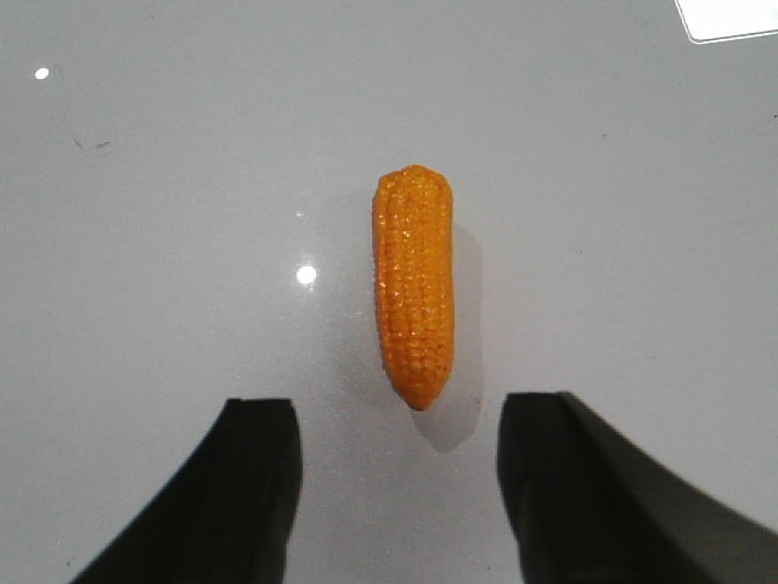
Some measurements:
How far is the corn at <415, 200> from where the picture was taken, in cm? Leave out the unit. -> 32.4
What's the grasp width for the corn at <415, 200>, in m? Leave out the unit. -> 0.040
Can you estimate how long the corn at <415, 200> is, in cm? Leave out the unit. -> 13.5
